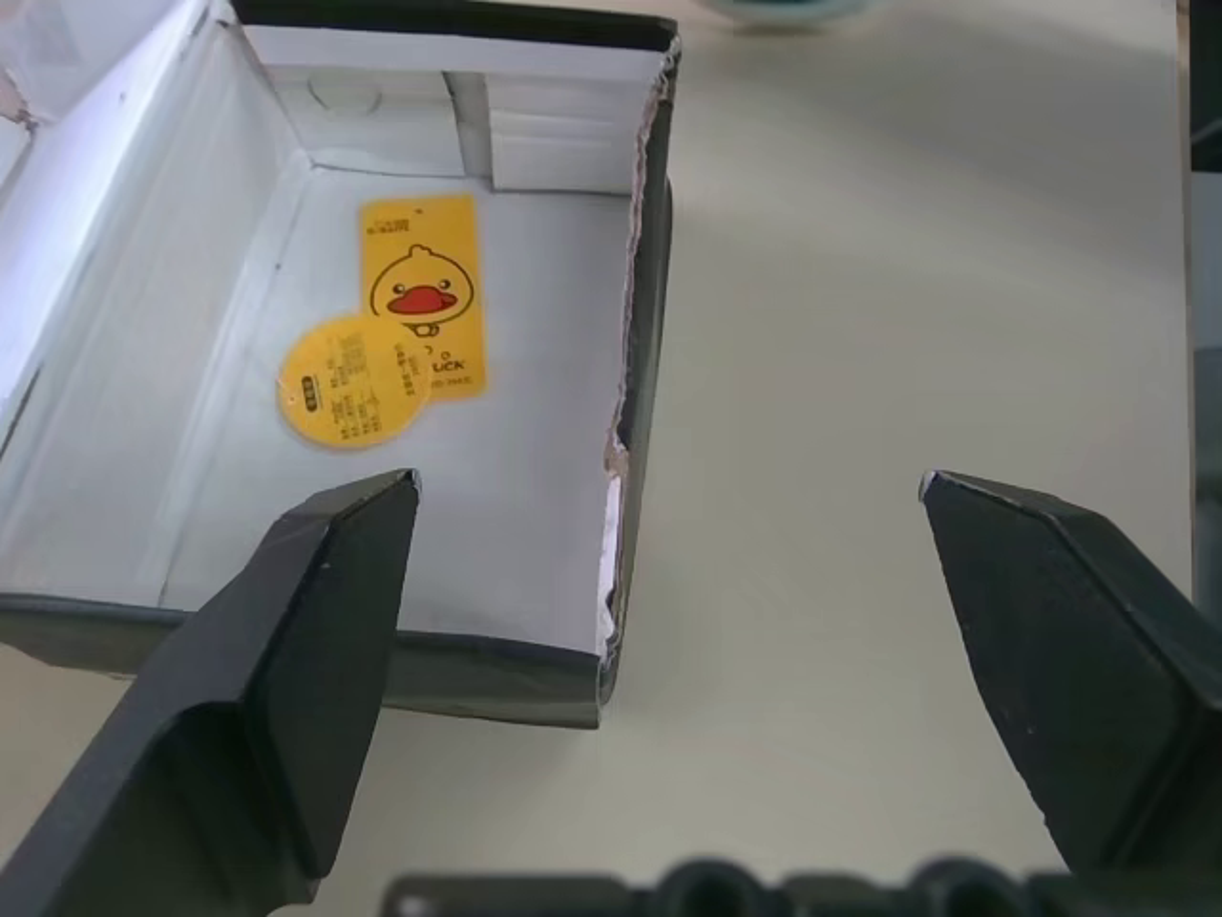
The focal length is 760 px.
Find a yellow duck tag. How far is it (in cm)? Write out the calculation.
Position in the image: (417, 243)
Edges: (363, 303), (479, 295)
Size in the image = √((479 − 363)² + (303 − 295)²) = 116 px
Actual size ≈ 3.8 cm
Depth = focal length × actual size ÷ size in the image = 760 × 3.8 ÷ 116 = 24.9 cm
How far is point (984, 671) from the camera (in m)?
0.088
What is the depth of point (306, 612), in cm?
6.8
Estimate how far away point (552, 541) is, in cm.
20.9
